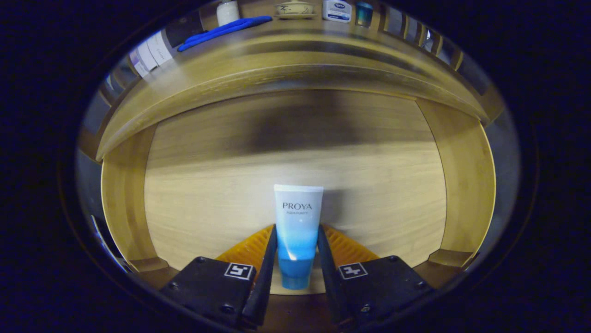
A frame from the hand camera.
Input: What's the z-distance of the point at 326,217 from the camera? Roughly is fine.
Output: Roughly 5 in from the viewpoint.
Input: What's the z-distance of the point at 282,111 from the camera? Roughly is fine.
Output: Roughly 7 in from the viewpoint.
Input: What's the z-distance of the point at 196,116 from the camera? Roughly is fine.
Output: Roughly 7 in from the viewpoint.
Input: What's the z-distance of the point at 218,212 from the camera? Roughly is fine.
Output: Roughly 6 in from the viewpoint.
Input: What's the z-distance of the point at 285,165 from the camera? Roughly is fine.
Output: Roughly 6 in from the viewpoint.
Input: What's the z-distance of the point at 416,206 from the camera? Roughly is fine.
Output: Roughly 5 in from the viewpoint.
